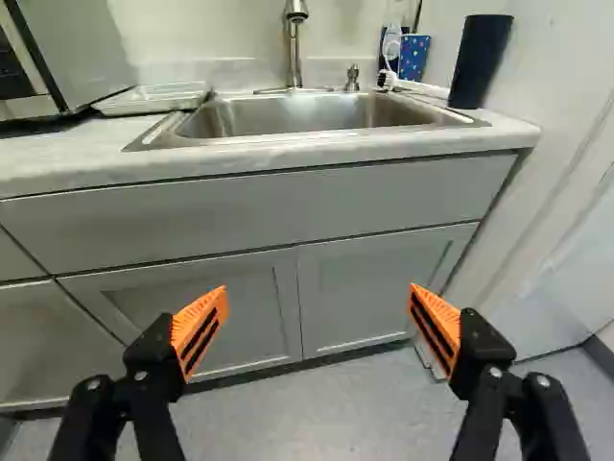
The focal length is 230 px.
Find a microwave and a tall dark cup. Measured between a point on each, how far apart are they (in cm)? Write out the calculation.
Microwave: pixel (62, 57), depth ≈ 41.5 cm
Tall dark cup: pixel (486, 31), depth ≈ 43.4 cm
Offset across the image ≈ 83.2 cm
Depth offset = 43.4 − 41.5 = 1.9 cm
Straight-line distance = √(offset across the image² + depth offset²) = √(83.2² + 1.9²) = 83.2 cm
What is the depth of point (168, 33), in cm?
67.0
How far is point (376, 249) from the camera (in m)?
0.556
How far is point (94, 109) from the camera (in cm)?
51.6
